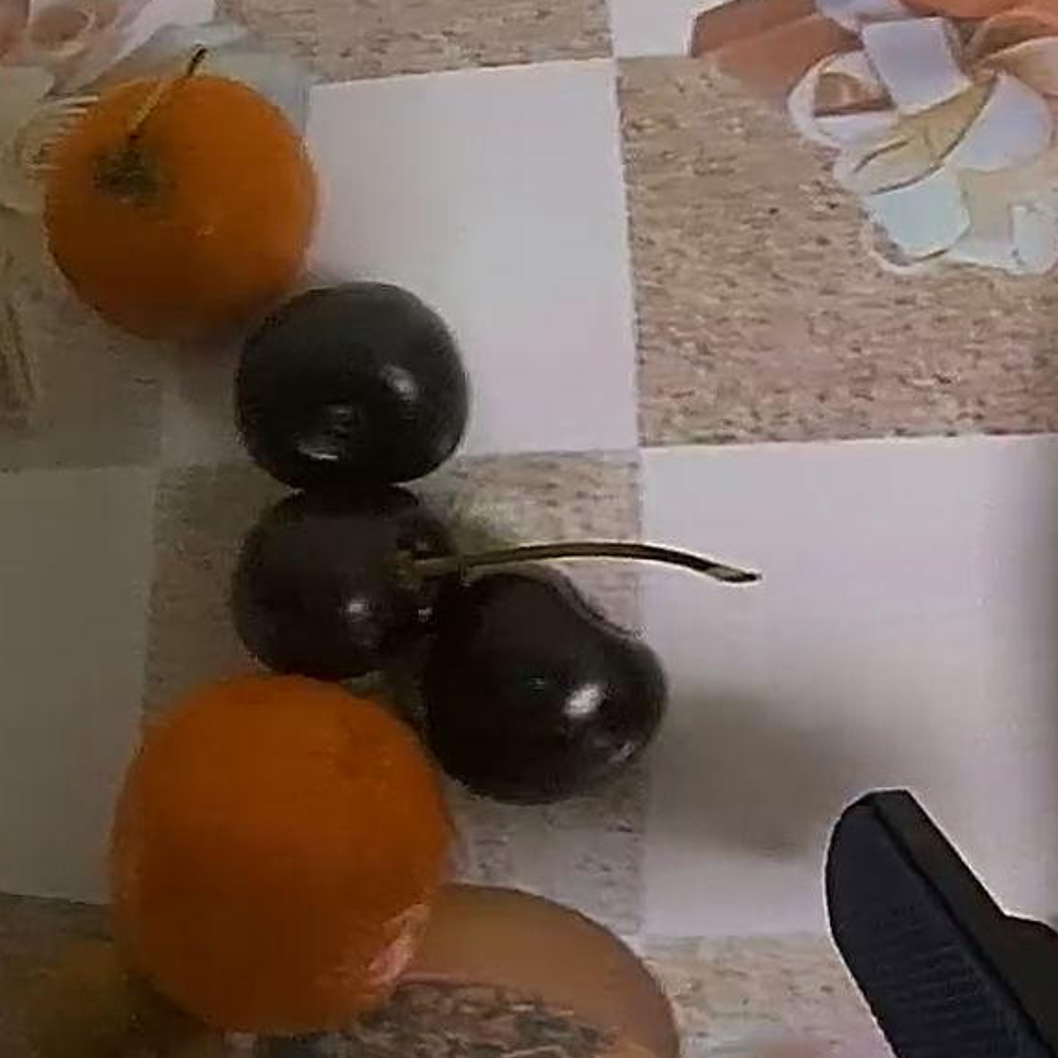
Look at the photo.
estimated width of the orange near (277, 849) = 35mm
